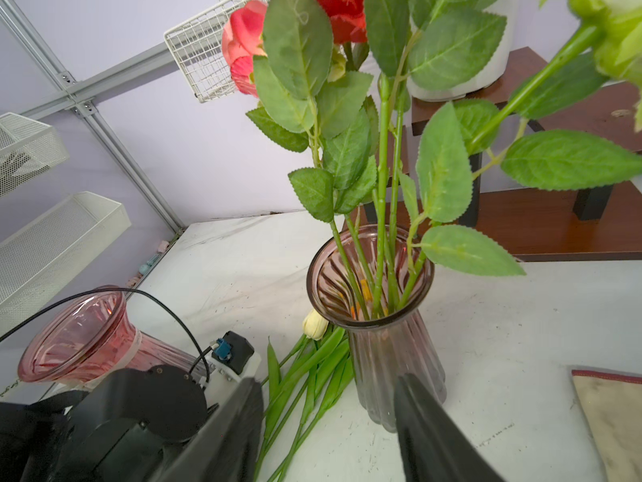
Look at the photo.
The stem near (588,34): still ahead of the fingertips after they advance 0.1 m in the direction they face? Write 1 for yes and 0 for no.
0

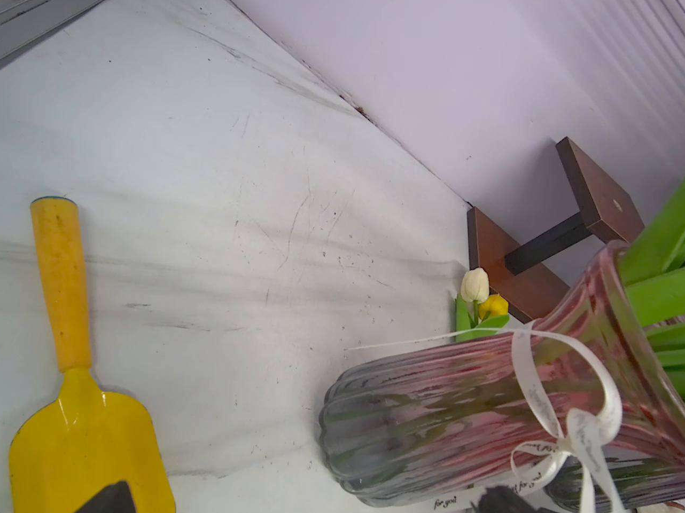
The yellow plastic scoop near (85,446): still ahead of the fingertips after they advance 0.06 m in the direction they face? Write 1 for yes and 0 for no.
1

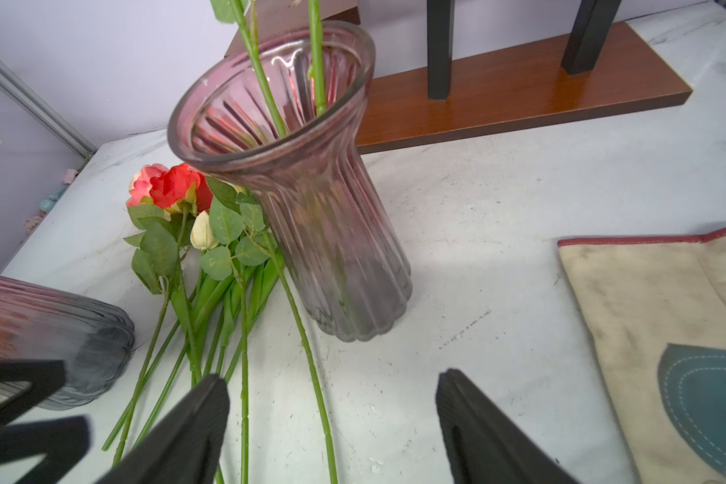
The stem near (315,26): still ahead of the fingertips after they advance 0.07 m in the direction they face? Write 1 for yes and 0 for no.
1

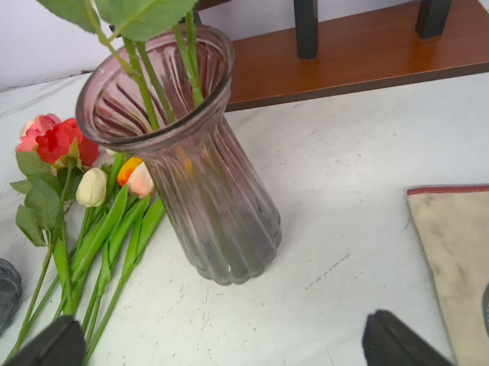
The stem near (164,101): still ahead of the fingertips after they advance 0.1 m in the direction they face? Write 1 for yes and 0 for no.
1

